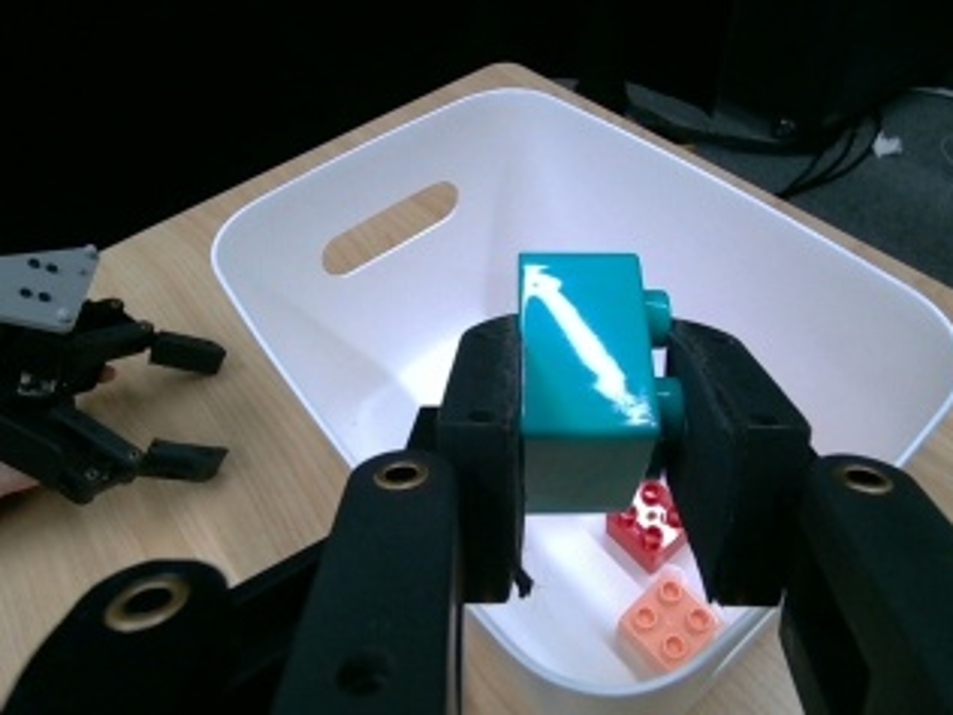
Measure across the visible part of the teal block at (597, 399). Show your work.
Actual span ~ 4.6 cm
Endpoints: (597, 254), (597, 511)
Span in pixels = 511 - 254 = 257 px
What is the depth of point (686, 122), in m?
1.713
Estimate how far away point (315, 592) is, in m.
0.056
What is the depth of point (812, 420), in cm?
29.5
